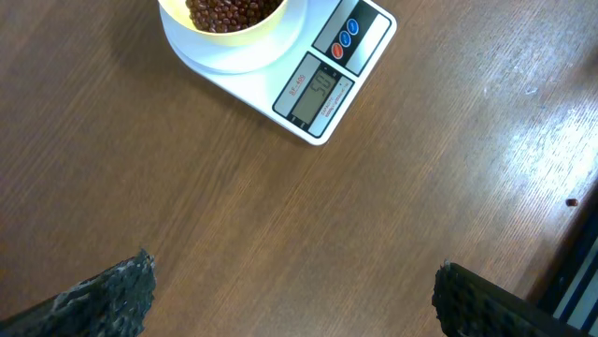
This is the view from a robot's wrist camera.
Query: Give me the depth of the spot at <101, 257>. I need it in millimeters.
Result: ~307 millimeters.
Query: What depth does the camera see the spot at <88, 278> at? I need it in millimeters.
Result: ~306 millimeters.
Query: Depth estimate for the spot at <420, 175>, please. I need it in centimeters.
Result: ~30.4 centimeters.
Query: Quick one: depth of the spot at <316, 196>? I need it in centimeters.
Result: ~30.6 centimeters.
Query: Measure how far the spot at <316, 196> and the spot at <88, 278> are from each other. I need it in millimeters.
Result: ~247 millimeters.
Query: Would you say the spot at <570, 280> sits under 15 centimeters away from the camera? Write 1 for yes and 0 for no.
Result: 0
